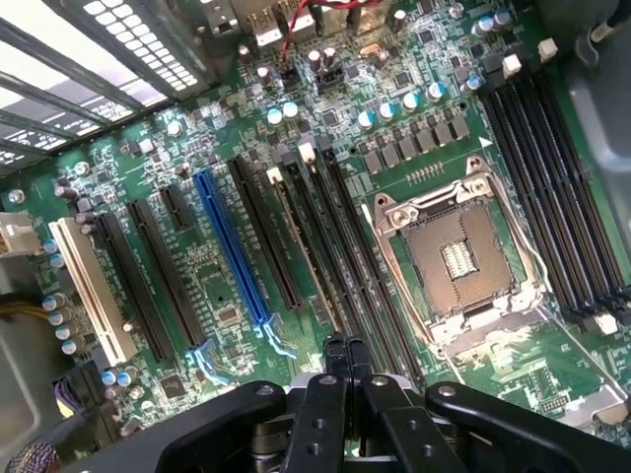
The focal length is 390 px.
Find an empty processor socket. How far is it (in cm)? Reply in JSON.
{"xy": [459, 256], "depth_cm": 22.0}
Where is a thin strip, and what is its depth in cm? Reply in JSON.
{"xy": [308, 246], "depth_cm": 22.0}
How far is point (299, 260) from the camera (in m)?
0.222
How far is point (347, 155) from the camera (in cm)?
21.9
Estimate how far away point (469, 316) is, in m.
0.219
